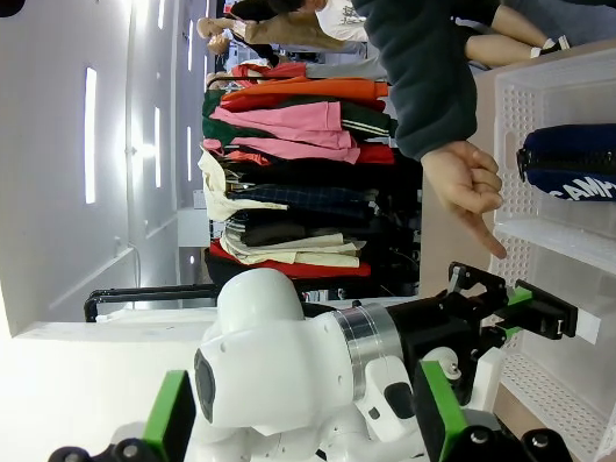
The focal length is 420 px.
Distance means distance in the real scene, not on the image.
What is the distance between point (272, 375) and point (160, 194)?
4.914 metres

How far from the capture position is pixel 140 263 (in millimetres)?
3988

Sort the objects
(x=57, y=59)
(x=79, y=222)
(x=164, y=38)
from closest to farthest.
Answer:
(x=57, y=59) < (x=79, y=222) < (x=164, y=38)

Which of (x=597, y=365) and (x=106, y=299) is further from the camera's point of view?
(x=106, y=299)

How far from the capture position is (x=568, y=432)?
0.386 metres

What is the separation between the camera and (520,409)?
0.580m

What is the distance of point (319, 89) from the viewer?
1797 millimetres

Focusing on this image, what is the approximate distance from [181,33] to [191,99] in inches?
38.29

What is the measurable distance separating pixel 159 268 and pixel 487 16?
4.208m

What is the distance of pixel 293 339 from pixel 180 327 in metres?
1.754

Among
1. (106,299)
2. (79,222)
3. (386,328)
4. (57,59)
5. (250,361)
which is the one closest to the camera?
(250,361)

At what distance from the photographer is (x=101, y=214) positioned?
3.104 metres

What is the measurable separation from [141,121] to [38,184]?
7.144 ft

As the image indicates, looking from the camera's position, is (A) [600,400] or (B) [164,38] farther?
(B) [164,38]

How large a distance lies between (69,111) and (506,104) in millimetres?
2842

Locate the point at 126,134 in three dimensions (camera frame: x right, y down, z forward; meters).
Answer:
(-1.724, -0.936, 3.701)

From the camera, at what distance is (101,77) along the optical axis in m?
3.057

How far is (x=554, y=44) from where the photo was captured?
4.134 feet

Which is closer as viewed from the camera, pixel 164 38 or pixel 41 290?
pixel 41 290

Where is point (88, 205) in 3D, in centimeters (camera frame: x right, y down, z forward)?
(-163.9, -20.7, 287.2)

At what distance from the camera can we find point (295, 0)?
76.70 inches

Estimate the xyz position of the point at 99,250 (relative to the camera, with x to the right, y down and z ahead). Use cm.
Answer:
(-163.3, 14.1, 302.9)

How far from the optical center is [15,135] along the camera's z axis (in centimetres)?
186.9
